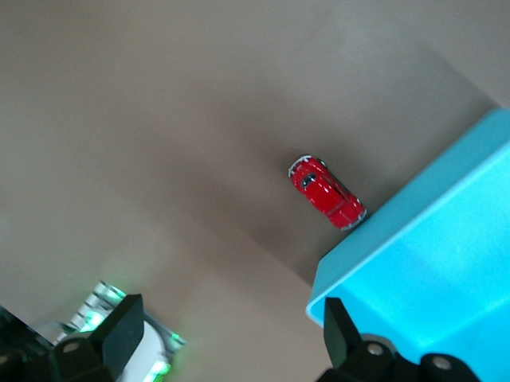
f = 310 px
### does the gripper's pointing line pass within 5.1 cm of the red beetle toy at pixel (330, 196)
Nope.

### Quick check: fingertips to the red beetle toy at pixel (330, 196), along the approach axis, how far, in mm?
227 mm.

